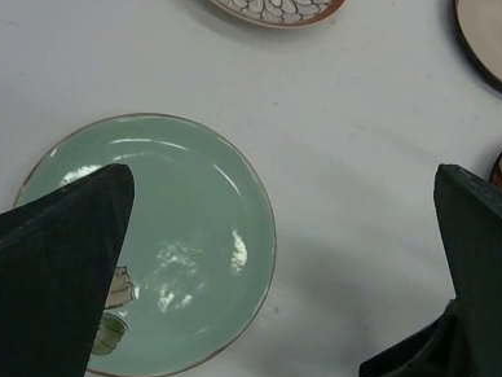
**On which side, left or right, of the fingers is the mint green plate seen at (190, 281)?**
Left.

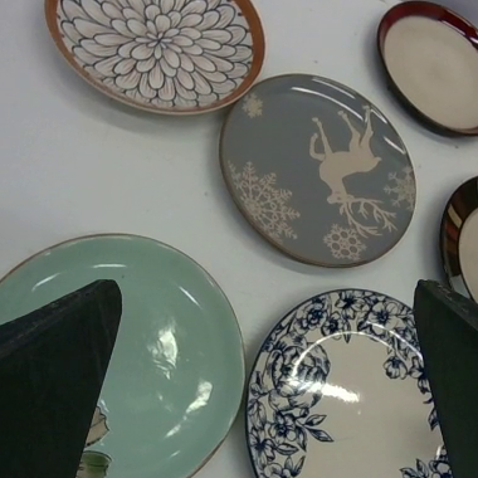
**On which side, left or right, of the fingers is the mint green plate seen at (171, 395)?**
Left.

